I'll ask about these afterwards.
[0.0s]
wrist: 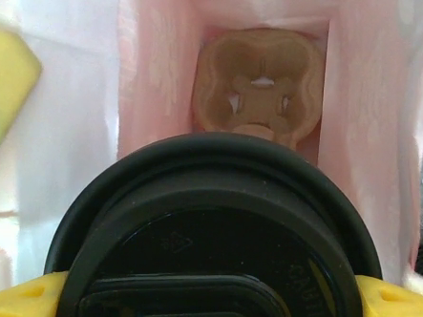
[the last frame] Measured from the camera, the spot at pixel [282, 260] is 3.1 in away.
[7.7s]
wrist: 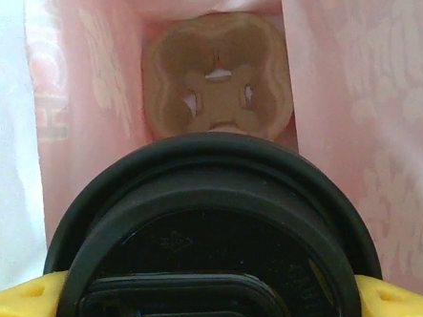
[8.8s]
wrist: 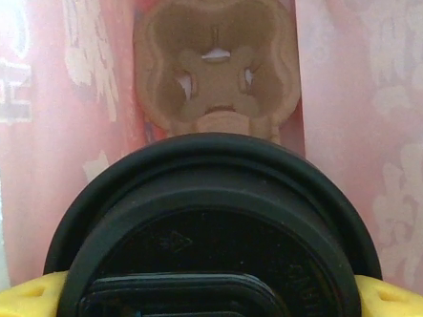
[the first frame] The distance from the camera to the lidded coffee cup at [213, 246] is 3.1 in.
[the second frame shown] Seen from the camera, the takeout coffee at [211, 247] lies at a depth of 3.0 in.
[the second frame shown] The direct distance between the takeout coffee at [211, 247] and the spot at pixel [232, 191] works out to 0.5 in.
